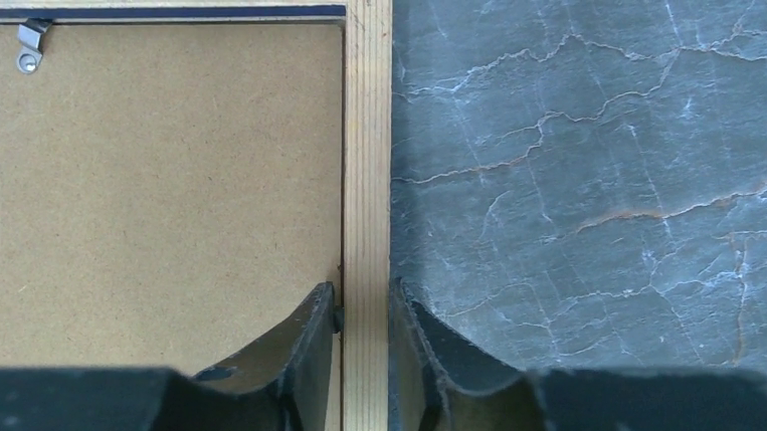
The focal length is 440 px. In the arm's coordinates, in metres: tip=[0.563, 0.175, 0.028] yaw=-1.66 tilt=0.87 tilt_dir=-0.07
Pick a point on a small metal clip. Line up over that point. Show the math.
Small metal clip: at (32, 27)
Going straight down, the gripper lands at: (362, 290)
Error right in the image: about -0.116 m
Error up in the image: about 0.093 m
Image right, in the arm's axes = (cos(yaw), sin(yaw)) = (cos(-1.66), sin(-1.66)) = (-0.089, -0.996)
Image up, in the arm's axes = (-sin(yaw), cos(yaw)) = (0.996, -0.089)
Move = error right * image right + error up * image up = -0.116 * (-0.089, -0.996) + 0.093 * (0.996, -0.089) = (0.103, 0.107) m
Goal = tip + move = (0.563, 0.175) + (0.103, 0.107) = (0.666, 0.282) m
Length of the move = sqrt(0.103^2 + 0.107^2) = 0.149 m
Lined up to begin with (within 0.02 m)? 0.149 >= 0.02, so no
